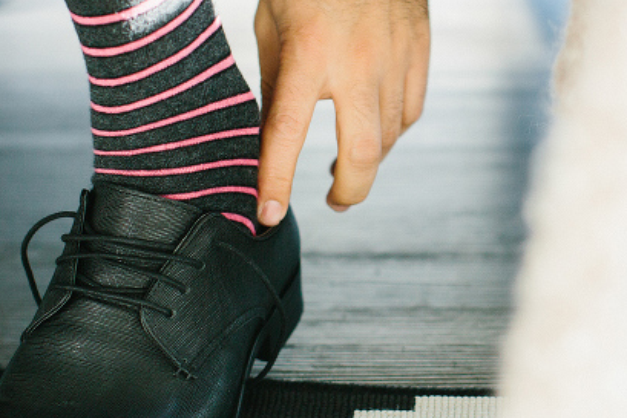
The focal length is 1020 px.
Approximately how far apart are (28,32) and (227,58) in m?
1.20

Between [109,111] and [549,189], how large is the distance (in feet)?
1.01

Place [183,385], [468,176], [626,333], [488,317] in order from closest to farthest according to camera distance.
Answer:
[626,333]
[183,385]
[488,317]
[468,176]

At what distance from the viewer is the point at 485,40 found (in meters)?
1.43

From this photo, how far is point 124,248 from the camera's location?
1.82ft

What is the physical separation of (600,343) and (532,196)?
5cm

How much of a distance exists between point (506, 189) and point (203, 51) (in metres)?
0.44

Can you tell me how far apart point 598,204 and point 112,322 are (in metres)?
0.34

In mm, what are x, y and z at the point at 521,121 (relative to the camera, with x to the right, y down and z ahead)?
(225, -94, 1083)

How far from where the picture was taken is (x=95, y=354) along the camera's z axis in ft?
1.78

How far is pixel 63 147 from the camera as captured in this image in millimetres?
1094

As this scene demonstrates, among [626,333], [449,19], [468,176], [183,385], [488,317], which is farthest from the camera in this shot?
[449,19]

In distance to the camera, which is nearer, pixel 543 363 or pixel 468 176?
pixel 543 363

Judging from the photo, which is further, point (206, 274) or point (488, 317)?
point (488, 317)

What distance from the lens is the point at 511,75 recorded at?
49.5 inches

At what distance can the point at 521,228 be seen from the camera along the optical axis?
81cm

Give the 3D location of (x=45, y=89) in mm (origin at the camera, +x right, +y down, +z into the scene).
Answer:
(-331, -151, 1324)

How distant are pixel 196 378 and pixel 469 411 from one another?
151mm

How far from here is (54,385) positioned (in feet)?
1.76

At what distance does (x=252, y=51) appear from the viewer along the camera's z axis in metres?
1.45

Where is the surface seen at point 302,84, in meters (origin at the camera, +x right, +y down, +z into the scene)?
(-0.01, -0.07, 0.56)

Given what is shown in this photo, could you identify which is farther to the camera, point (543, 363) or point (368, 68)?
point (368, 68)

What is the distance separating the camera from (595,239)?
27 cm
